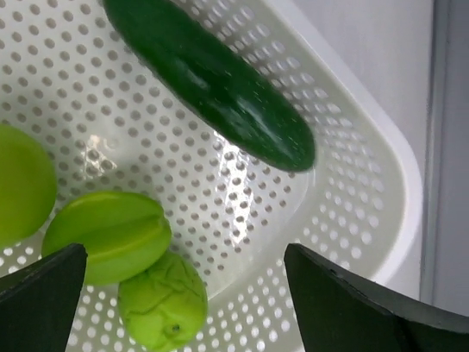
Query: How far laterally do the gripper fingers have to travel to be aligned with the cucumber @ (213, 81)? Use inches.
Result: From here, 0.6 in right.
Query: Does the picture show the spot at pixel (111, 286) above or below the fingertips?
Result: In the picture, the spot at pixel (111, 286) is below the fingertips.
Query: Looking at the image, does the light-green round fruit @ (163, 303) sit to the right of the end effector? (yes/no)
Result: no
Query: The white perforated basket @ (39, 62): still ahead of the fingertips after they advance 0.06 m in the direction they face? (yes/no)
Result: yes
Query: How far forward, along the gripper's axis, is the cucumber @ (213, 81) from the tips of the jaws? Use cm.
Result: Roughly 10.0 cm.
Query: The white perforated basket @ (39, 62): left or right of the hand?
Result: I'm going with left.
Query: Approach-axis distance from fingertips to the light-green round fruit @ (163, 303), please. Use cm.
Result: 1.2 cm from the fingertips.
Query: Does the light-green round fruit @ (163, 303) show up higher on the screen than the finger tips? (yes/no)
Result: No.
